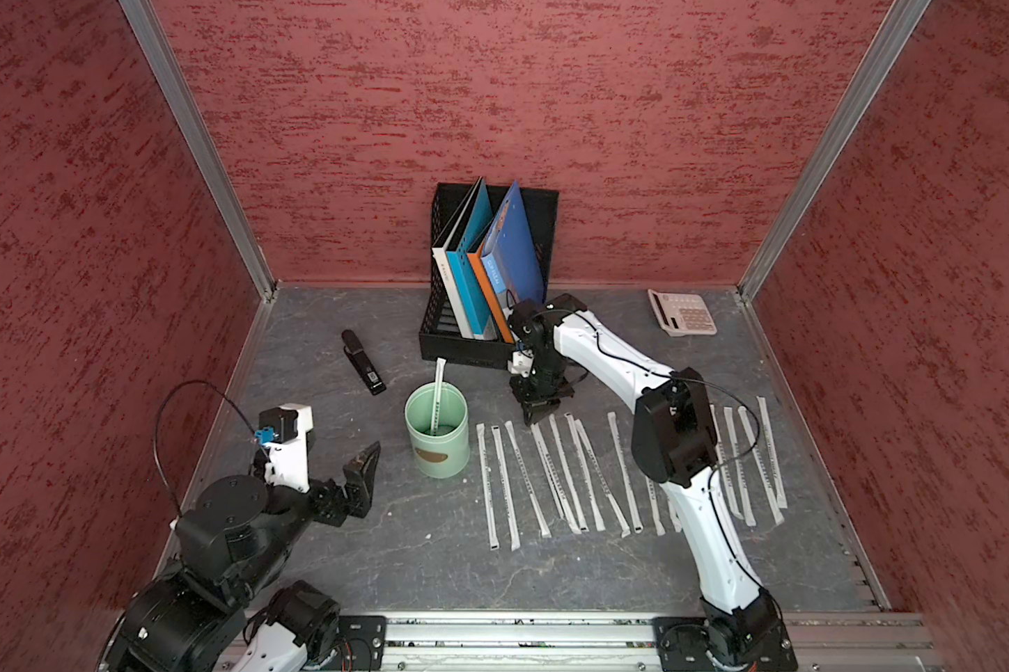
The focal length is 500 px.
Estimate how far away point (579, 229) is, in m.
1.126
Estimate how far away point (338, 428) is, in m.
0.989
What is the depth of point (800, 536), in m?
0.866
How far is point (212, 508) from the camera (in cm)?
43.9
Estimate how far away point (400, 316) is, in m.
1.176
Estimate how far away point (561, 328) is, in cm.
72.3
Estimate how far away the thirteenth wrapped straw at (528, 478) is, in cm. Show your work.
Physical span ≈ 22.8 cm
Edges: (507, 419), (548, 536)
Span in pixels = √((548 - 507)² + (536 - 419)²) = 124 px
Depth = focal length × physical span / span in pixels = 500 × 22.8 / 124 = 91.9 cm
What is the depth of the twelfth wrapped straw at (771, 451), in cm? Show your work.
Physical span ≈ 21.8 cm
Edges: (759, 396), (783, 506)
Span in pixels = √((783 - 759)² + (506 - 396)²) = 113 px
Depth = focal length × physical span / span in pixels = 500 × 21.8 / 113 = 96.5 cm
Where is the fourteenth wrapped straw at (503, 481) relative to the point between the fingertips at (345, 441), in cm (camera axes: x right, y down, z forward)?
21.2, 13.0, 27.2
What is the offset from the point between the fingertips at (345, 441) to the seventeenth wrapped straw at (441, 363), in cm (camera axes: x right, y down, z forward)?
10.5, -8.8, 20.8
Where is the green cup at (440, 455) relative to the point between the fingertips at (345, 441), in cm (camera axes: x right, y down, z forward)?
10.3, 6.8, 20.9
